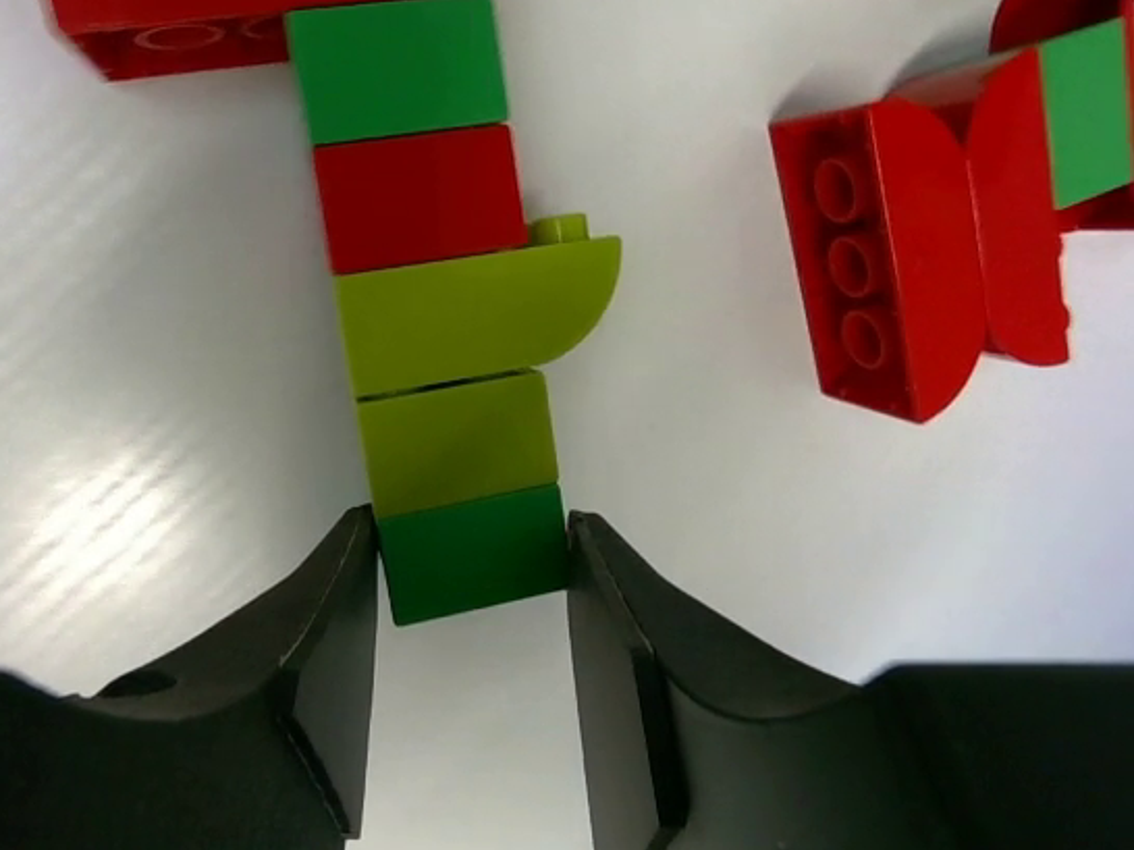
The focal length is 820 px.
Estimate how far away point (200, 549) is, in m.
0.165
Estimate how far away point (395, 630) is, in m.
0.179
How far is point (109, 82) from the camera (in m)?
0.142
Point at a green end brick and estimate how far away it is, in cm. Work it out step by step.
Location: (1085, 67)
Edge pixels: (1081, 31), (1095, 196)
Size in the image = √((1095 − 1081)² + (196 − 31)²) = 166 px
True size ≈ 3.1 cm
Distance = focal length × true size / size in the image = 820 × 3.1 / 166 = 15.3 cm
